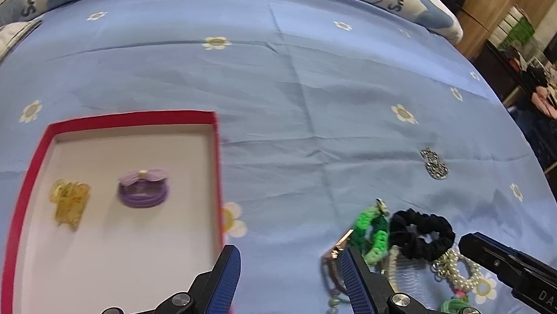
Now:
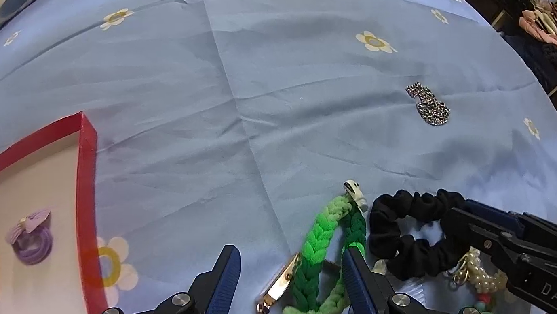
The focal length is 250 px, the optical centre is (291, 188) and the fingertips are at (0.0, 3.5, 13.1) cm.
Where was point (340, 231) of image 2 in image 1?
[371, 227]
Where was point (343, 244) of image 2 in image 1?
[374, 233]
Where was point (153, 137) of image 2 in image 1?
[260, 146]
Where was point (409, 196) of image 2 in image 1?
[414, 212]
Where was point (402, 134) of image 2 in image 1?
[414, 180]
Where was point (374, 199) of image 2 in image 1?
[393, 212]
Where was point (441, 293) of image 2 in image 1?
[430, 283]
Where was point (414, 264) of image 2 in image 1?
[416, 249]
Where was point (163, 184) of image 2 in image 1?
[267, 177]
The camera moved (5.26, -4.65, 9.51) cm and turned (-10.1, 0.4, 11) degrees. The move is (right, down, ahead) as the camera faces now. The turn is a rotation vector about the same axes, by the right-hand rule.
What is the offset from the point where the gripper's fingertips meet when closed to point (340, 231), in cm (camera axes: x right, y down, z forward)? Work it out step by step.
Same point in image 1: (371, 227)
Lens distortion: small
With the camera's turn undone = (371, 227) rotated by (10.1, -0.4, -11) degrees = (370, 167)
Parallax in y = 167 - 231 = -64 px
Pixels from centre = 167 - 188 = -21 px
Depth = (focal length * move down - pixels from centre * move ahead) / parallax = (250 * (-4.65) - (-21) * 9.51) / (-64) = (-1162.5 - (-199.71)) / (-64) = -962.79 / (-64) = 15.0 cm
Right of the camera = (x - centre x) * depth / focal length = (340 - 291) * 15.0 / 250 = 2.9 cm
Down from the camera = (y - centre y) * depth / focal length = (231 - 188) * 15.0 / 250 = 2.6 cm
From the fingertips = (right, down, depth) - fingertips = (2.9, 2.6, 15.0) - (0.0, 3.5, 13.1) = (2.9, -0.9, 1.9) cm
If I closed now, would that point be between the fingertips? no
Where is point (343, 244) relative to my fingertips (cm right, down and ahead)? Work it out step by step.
Same point in image 1: (374, 233)
Lens distortion: small
With the camera's turn undone = (374, 233) rotated by (10.1, -0.4, -11) degrees = (374, 172)
Parallax in y = 172 - 244 = -72 px
Pixels from centre = 172 - 188 = -16 px
Depth = (focal length * move down - pixels from centre * move ahead) / parallax = (250 * (-4.65) - (-16) * 9.51) / (-72) = (-1162.5 - (-152.16)) / (-72) = -1010.34 / (-72) = 14.0 cm
Right of the camera = (x - centre x) * depth / focal length = (343 - 291) * 14.0 / 250 = 2.9 cm
Down from the camera = (y - centre y) * depth / focal length = (244 - 188) * 14.0 / 250 = 3.1 cm
From the fingertips = (right, down, depth) - fingertips = (2.9, 3.1, 14.0) - (0.0, 3.5, 13.1) = (2.9, -0.4, 0.9) cm
If I closed now, would that point be between the fingertips? maybe
